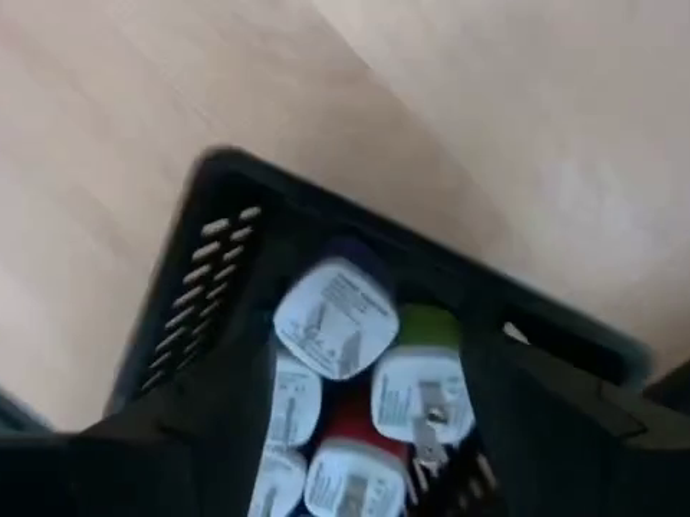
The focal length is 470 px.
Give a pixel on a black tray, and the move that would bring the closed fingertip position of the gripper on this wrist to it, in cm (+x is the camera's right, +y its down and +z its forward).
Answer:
[206, 273], offset (-4.2, -1.5, 1.5)

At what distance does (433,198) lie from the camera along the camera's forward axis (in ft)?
0.503

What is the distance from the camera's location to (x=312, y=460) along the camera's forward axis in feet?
0.446

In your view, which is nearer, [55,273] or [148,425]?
[148,425]

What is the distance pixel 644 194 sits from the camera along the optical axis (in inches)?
6.00

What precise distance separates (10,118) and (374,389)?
0.467 ft

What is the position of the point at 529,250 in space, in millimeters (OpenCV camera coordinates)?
(61, -3, 158)

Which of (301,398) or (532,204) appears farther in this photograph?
(532,204)

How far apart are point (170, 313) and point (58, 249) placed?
0.242 ft

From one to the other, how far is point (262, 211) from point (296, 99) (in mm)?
36

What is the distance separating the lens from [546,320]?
108mm

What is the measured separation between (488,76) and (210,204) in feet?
0.301

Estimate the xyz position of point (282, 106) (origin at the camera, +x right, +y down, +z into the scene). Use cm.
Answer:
(-1.9, -4.7, 14.5)

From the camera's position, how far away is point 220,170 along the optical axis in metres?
0.101

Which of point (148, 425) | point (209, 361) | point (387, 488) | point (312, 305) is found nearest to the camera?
point (148, 425)

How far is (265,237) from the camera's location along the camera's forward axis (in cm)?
15.5

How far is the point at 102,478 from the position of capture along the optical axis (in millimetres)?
38

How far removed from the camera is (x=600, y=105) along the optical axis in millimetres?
144
